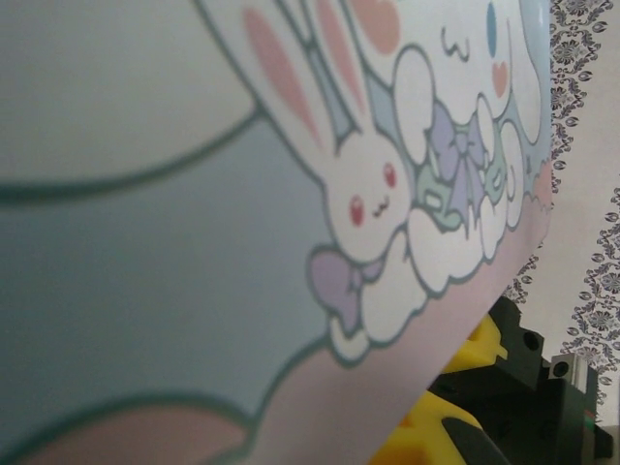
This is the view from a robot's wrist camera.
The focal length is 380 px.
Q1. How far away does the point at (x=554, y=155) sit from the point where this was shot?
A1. About 54.2 cm.

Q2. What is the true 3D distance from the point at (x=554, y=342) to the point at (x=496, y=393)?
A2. About 56.1 cm.

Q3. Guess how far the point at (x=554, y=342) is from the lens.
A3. About 58.2 cm.

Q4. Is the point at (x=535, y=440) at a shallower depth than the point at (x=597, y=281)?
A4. Yes.

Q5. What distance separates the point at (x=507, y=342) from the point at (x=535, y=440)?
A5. About 3.1 cm.

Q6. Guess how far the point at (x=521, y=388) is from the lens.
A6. About 12.6 cm.

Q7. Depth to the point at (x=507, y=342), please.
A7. About 12.1 cm.

